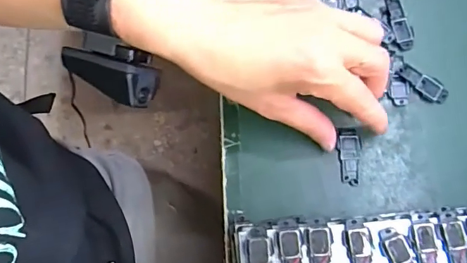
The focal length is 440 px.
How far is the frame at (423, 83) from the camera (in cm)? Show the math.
Edges: (400, 68), (445, 99)
True size: about 4.0 cm
Size in pixels = sqrt((445 - 400)^2 + (99 - 68)^2) = 55 px
Depth = focal length * true size / size in pixels = 440 * 4.0 / 55 = 32.0 cm
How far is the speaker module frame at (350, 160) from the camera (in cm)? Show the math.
Edges: (353, 128), (350, 185)
True size: about 4.1 cm
Size in pixels = sqrt((353 - 350)^2 + (185 - 128)^2) = 57 px
Depth = focal length * true size / size in pixels = 440 * 4.1 / 57 = 31.6 cm
